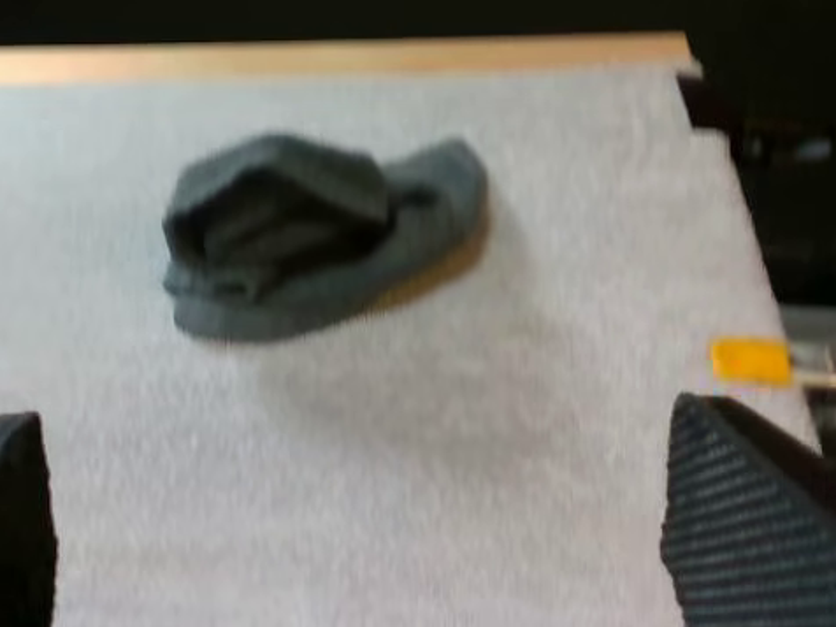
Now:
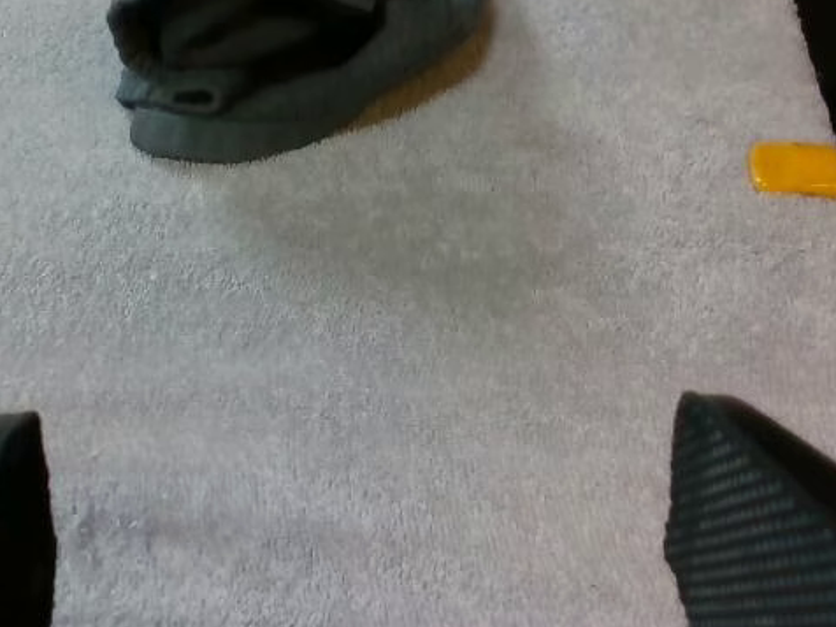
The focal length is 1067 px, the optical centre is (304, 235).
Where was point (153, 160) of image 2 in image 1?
[193, 339]
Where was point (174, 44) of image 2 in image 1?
[216, 244]
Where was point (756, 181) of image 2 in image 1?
[715, 370]
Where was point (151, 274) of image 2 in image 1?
[192, 440]
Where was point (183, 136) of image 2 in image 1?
[222, 320]
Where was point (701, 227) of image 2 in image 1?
[669, 409]
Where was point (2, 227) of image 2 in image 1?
[62, 397]
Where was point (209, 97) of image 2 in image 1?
[245, 289]
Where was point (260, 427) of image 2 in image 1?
[287, 579]
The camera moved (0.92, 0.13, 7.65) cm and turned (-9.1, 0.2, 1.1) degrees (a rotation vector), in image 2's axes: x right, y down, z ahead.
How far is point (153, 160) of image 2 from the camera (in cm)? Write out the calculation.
Match in image 1: (193, 339)
Lens distortion: small
Corrected for the turn = (193, 339) rotated by (9.1, -0.2, -1.1) degrees = (190, 171)
Shift in x = 190 − 153 = 37 px
Pixels from centre = 190 − 304 = -114 px
Depth = (focal length × move right − pixels from centre × move ahead) / shift = (1067 × 0.92 − (-114) × 7.65) / 37 = (981.64 − (-872.1)) / 37 = 1853.74 / 37 = 50.1 cm
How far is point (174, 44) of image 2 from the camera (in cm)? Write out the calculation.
Match in image 1: (216, 244)
Lens distortion: small
Corrected for the turn = (216, 244) rotated by (9.1, -0.2, -1.1) degrees = (210, 75)
Shift in x = 210 − 174 = 36 px
Pixels from centre = 210 − 304 = -94 px
Depth = (focal length × move right − pixels from centre × move ahead) / shift = (1067 × 0.92 − (-94) × 7.65) / 36 = (981.64 − (-719.1)) / 36 = 1700.74 / 36 = 47.2 cm
